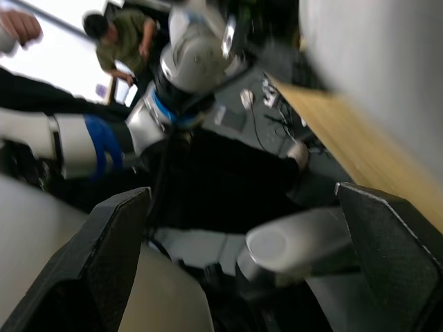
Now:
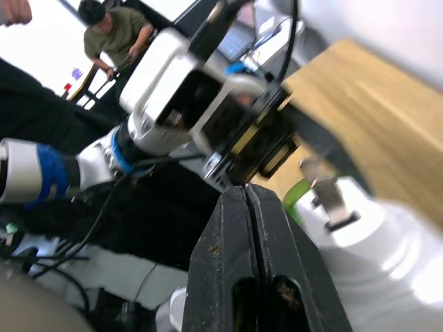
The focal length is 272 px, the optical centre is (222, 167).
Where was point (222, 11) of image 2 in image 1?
out of view
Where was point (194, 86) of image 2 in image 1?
moved
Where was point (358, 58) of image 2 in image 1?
out of view
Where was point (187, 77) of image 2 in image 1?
out of view
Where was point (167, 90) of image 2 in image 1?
out of view
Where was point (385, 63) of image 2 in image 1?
out of view
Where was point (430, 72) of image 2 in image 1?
out of view
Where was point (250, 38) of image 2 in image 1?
out of view
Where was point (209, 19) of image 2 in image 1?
out of view
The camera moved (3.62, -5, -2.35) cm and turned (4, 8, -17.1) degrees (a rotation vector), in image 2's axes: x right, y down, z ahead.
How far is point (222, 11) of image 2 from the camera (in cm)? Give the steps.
Match in image 1: out of view, so can't triangulate
Estimated depth: about 13.9 cm
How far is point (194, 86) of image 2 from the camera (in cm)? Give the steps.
Match in image 1: it moved, so can't triangulate
Estimated depth: about 13.9 cm
